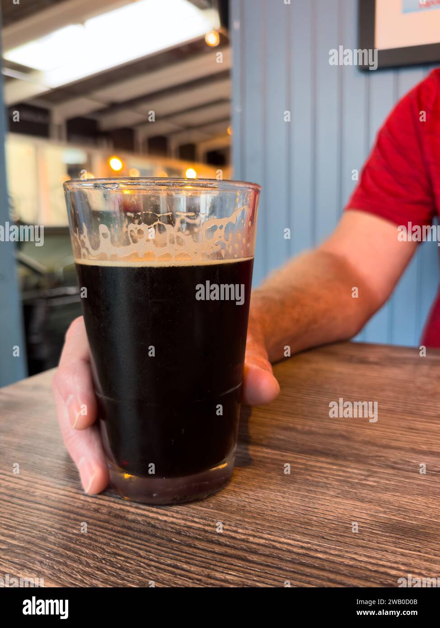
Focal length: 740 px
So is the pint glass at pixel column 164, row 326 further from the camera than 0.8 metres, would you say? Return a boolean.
False

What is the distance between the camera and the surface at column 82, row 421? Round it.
36 centimetres

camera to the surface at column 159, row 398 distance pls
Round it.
33 centimetres

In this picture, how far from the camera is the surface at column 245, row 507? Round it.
34 centimetres

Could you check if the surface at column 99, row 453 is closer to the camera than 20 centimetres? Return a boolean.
False

